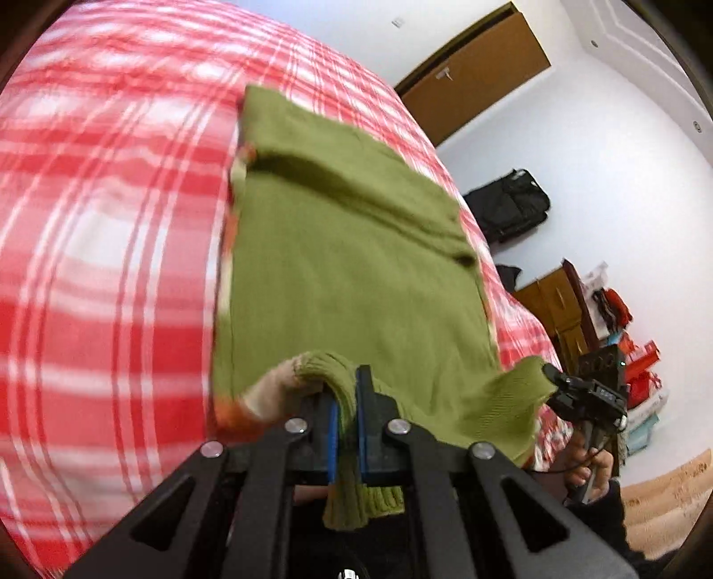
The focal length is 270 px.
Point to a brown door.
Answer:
(476, 67)

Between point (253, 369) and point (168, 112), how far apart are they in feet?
0.847

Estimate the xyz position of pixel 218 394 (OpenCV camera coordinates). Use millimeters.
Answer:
(-69, 48, 126)

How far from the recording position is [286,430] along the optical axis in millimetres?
76

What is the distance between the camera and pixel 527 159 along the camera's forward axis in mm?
1758

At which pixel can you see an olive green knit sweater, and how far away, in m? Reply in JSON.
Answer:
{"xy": [352, 276], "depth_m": 0.223}

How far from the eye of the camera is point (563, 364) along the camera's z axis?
1035 mm

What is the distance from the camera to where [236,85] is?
263 mm

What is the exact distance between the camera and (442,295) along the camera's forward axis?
0.313 m

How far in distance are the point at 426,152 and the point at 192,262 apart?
0.728 meters

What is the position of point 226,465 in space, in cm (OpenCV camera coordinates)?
(-3.4, 4.5, 6.1)

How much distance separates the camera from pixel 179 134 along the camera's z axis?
0.169 meters

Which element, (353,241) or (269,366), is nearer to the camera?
(269,366)

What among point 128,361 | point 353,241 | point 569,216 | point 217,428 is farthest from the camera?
point 569,216

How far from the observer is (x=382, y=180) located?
1.095 feet

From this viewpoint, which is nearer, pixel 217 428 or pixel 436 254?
pixel 217 428

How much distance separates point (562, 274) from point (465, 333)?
123.6cm

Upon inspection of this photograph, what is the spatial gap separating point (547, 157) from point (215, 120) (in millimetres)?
2508

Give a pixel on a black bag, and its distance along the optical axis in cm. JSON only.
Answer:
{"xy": [512, 205], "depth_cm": 173.4}

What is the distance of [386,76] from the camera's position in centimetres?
174.5

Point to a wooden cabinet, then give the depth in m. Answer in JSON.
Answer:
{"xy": [556, 303], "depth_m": 1.101}
